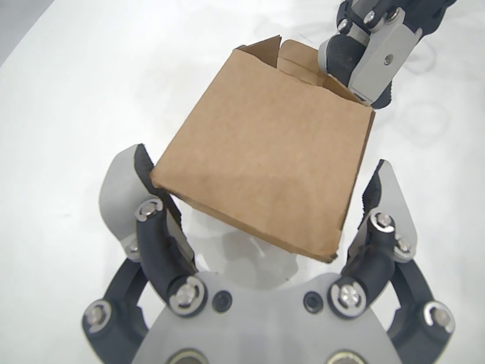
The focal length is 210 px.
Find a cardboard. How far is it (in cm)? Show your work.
Location: (267, 154)
Endpoints: (197, 102), (356, 175)
Size in pixels = sqrt((356 - 197)^2 + (175 - 102)^2) = 175 px
Physical size ≈ 7.9 cm
Distance from the camera = focal length * physical size / size in pixels = 210 * 7.9 / 175 = 9.5 cm
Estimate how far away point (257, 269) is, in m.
0.144
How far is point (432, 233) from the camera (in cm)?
16.9
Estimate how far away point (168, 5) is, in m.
0.232
